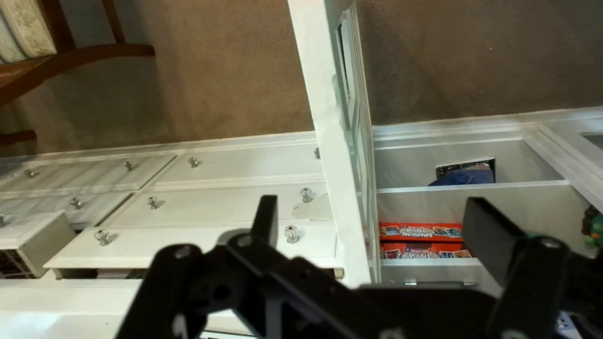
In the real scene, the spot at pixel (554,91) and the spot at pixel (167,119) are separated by 54 inches, point to point.
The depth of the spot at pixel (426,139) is 46 inches.
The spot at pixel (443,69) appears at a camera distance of 45 inches.
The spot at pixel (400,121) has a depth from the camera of 49 inches.
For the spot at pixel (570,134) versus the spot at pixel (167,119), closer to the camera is the spot at pixel (570,134).
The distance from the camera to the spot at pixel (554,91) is 44 inches.
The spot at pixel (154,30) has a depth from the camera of 48 inches.
